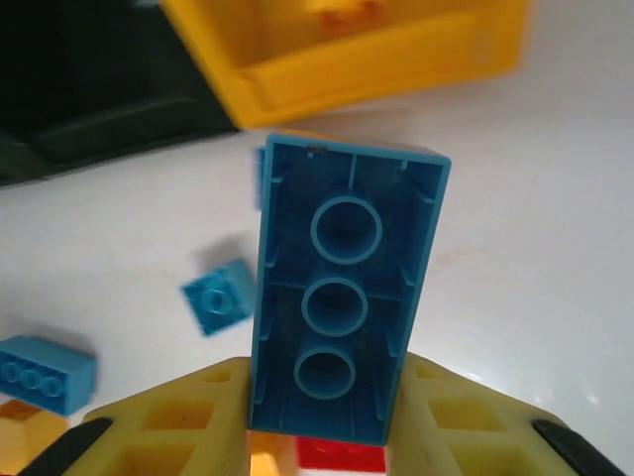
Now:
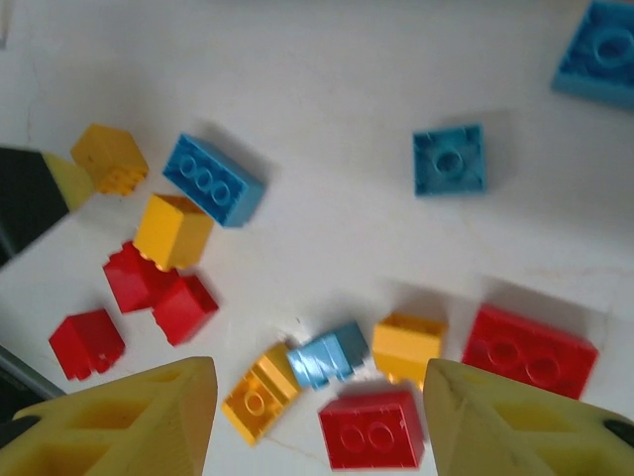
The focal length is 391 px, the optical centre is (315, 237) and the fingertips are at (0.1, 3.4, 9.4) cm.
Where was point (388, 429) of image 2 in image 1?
out of view
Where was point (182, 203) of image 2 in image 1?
[15, 411]
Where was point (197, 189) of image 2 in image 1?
[27, 390]
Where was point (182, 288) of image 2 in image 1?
out of view
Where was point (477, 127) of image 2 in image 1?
[223, 268]
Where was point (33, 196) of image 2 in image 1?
out of view
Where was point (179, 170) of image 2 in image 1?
[4, 378]
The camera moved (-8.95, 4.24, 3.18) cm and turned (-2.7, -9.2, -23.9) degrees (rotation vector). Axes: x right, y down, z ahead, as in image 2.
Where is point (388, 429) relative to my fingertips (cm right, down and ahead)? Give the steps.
In image 1: out of view, so can't triangulate
Depth ≈ 19.5 cm
Right of the camera = (x − centre x) × depth / focal length = (388 − 315) × 19.5 / 391 = 3.6 cm
Down from the camera = (y − centre y) × depth / focal length = (429 − 237) × 19.5 / 391 = 9.6 cm
Offset = (right, down, depth) − fingertips = (3.6, 9.6, 19.5) − (0.1, 3.4, 9.4) = (3.5, 6.2, 10.1) cm
If I closed now, would that point be between the fingertips? no
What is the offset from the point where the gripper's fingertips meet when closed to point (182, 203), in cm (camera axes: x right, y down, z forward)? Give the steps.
In image 1: (15, 411)
Lens distortion: small
With the camera's turn undone = (15, 411) rotated by (2.7, 9.2, 23.9) degrees = (72, 265)
Parallax in x = 72 − 182 = -110 px
Pixels from centre = 72 − 315 = -243 px
Depth = (focal length × move right − pixels from centre × move ahead) / parallax = (391 × (-8.95) − (-243) × 3.18) / (-110) = (-3499.45 − (-772.74)) / (-110) = -2726.71 / (-110) = 24.8 cm
Right of the camera = (x − centre x) × depth / focal length = (182 − 315) × 24.8 / 391 = -8.4 cm
Down from the camera = (y − centre y) × depth / focal length = (203 − 237) × 24.8 / 391 = -2.2 cm
Offset = (right, down, depth) − fingertips = (-8.4, -2.2, 24.8) − (0.1, 3.4, 9.4) = (-8.5, -5.6, 15.4) cm
If I closed now, would that point be between the fingertips? no
